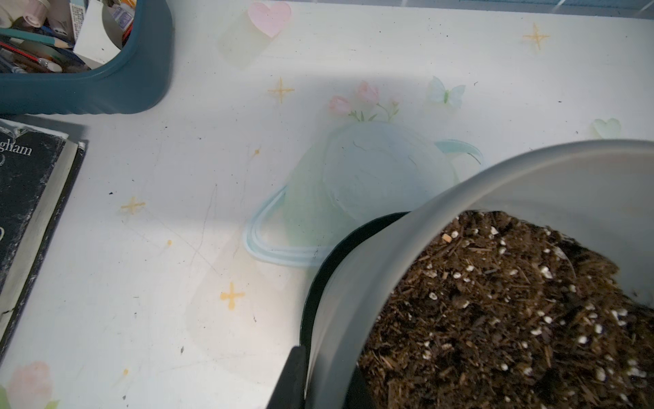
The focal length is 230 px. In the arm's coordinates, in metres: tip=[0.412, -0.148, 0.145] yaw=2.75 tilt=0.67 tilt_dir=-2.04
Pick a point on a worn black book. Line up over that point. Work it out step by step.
Worn black book: pixel (48, 164)
Going straight down, the gripper lands at: (311, 303)
Offset right in the picture: about -0.248 m
Offset up in the picture: about 0.121 m
Picture right, in the arm's axes = (cos(yaw), sin(yaw)) = (cos(2.75), sin(2.75)) = (-0.924, 0.382)
Picture up, in the arm's axes = (-sin(yaw), cos(yaw)) = (-0.382, -0.924)
Move = offset right * picture right + offset up * picture up = -0.248 * (-0.924, 0.382) + 0.121 * (-0.382, -0.924) = (0.183, -0.207) m
New position = tip + move = (0.412, -0.148) + (0.183, -0.207) = (0.595, -0.355) m
Length of the move = sqrt(0.183^2 + (-0.207)^2) = 0.276 m
Already lined up (within 0.02 m)? 0.276 >= 0.02, so no
